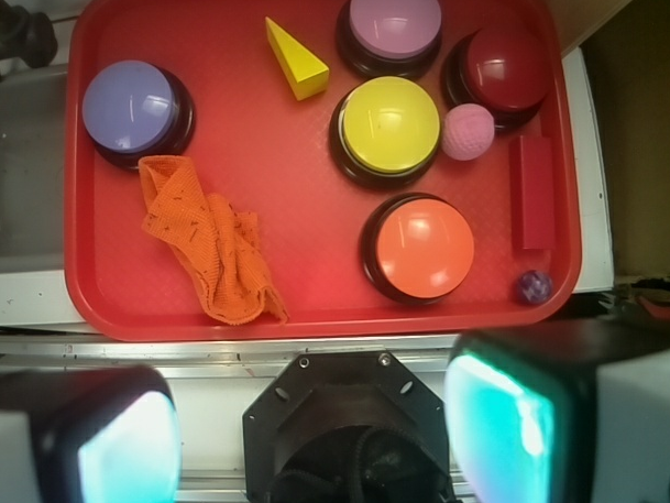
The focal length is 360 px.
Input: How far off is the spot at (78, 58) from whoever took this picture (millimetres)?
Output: 283 millimeters
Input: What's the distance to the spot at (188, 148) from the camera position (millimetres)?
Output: 295 millimeters
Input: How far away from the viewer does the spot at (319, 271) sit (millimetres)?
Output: 296 millimeters
